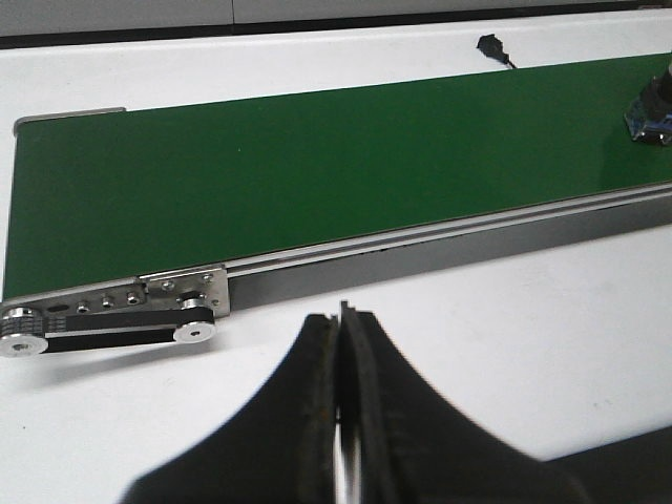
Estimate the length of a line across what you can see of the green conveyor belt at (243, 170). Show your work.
Physical span ≈ 50.0 cm
Edges: (11, 211), (628, 103)
Span in pixels = sqrt((628 - 11)^2 + (211 - 103)^2) = 626 px
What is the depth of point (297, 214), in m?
0.36
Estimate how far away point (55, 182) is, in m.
0.36
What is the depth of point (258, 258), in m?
0.34
